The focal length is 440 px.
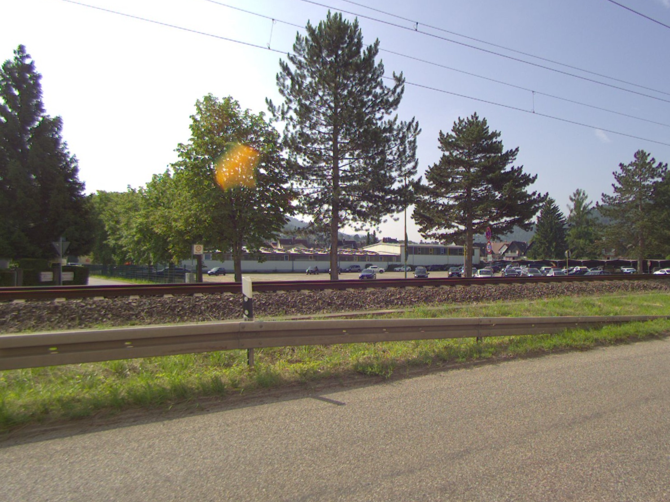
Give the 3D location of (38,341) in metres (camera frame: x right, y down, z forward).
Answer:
(-4.34, 1.28, 6.55)

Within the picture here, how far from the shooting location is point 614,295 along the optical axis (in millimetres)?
13562

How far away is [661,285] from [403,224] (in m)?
16.2

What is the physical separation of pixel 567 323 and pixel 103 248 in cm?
5926

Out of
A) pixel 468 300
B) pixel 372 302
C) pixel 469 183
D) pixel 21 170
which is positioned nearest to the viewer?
pixel 372 302

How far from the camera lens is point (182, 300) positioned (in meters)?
8.84

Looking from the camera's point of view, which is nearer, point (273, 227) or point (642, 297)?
point (642, 297)

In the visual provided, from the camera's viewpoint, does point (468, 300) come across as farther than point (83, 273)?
No

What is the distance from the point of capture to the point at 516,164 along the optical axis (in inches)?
1293

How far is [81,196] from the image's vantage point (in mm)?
28206

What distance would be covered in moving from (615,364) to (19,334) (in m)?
8.83

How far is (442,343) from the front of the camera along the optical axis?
694 cm

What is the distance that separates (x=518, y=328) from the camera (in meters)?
7.76

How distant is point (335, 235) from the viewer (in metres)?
28.6

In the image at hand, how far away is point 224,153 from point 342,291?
22.2 m

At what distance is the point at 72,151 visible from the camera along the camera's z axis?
27588mm

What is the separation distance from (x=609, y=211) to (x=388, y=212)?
34449mm

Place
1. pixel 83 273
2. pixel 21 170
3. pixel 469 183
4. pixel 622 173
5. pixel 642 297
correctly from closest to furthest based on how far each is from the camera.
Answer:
pixel 642 297
pixel 21 170
pixel 83 273
pixel 469 183
pixel 622 173

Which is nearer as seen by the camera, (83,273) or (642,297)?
(642,297)

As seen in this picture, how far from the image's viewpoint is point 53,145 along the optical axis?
2719 cm

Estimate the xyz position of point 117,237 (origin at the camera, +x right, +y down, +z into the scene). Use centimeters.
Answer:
(-2569, -157, 5277)

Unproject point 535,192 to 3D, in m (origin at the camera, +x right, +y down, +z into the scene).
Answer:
(15.28, -4.25, 33.40)

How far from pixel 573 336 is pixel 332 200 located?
59.7ft
